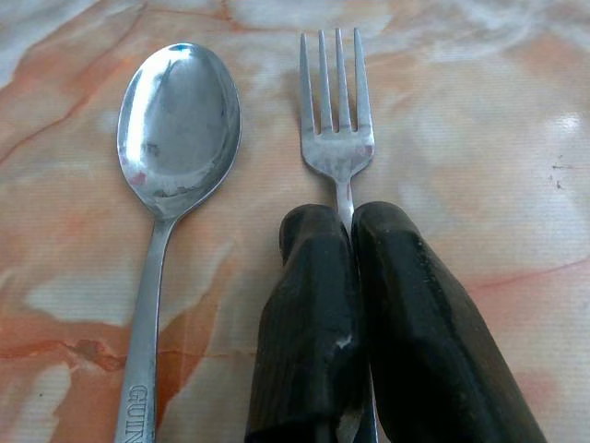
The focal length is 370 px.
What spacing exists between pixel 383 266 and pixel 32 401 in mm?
92

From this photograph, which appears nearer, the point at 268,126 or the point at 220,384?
the point at 220,384

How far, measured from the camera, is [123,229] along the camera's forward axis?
115 mm

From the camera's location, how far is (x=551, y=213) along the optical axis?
0.339 ft

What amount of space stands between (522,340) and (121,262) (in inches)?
4.25

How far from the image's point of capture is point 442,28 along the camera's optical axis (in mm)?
146

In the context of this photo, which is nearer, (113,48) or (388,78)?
(388,78)

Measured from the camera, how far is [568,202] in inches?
4.11

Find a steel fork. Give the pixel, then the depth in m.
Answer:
(336, 152), 0.118 m

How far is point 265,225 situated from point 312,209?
0.049 ft

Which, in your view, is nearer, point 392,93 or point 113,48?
point 392,93

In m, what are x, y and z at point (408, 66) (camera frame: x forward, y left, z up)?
(0.137, -0.042, 0.056)

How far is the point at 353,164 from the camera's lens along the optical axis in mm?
115

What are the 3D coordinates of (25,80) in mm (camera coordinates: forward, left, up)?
(157, 113, 58)

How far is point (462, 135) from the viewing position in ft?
0.391

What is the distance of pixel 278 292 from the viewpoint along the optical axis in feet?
0.253

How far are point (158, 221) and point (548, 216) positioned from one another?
11.1 centimetres

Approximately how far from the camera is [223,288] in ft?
0.335
